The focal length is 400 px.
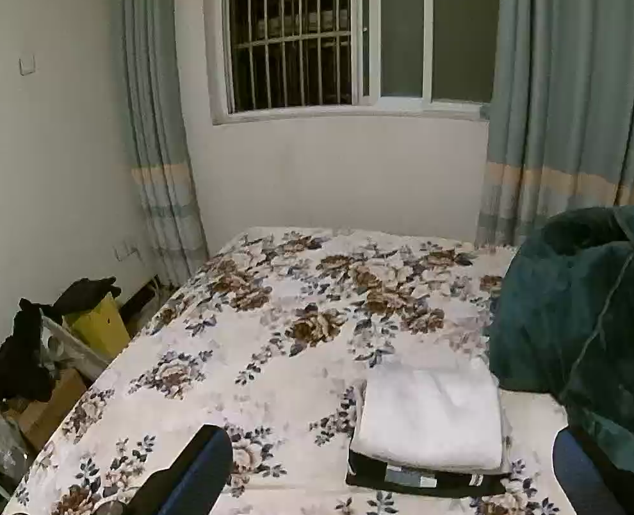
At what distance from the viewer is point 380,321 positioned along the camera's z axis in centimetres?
104.9

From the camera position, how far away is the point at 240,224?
199.4 cm

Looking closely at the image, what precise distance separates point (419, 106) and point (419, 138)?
0.509 feet

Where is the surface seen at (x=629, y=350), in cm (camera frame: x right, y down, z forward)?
(66.7, 18.1, 63.3)

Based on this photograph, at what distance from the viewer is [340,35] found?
1.689 m

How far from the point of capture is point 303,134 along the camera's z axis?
167.7 centimetres

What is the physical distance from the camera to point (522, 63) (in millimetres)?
1128

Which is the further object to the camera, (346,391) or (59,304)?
(59,304)

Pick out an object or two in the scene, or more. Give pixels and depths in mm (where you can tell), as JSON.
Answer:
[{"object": "yellow bin", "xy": [100, 319], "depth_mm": 1571}, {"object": "floral bed", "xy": [285, 377], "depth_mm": 904}, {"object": "barred window", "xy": [356, 12]}, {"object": "folded white garment", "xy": [431, 419], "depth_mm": 600}]

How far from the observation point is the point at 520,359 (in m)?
0.754

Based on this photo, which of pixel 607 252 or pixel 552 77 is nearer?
pixel 607 252

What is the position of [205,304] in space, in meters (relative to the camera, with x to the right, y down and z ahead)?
(-0.361, 0.141, 1.230)

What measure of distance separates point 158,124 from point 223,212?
22.79 inches

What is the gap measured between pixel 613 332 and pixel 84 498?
3.995 ft

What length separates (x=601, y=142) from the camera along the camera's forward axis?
1135 millimetres

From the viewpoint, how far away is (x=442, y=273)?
1.226 meters

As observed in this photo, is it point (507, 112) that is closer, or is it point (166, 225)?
point (507, 112)

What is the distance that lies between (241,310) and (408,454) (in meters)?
0.735
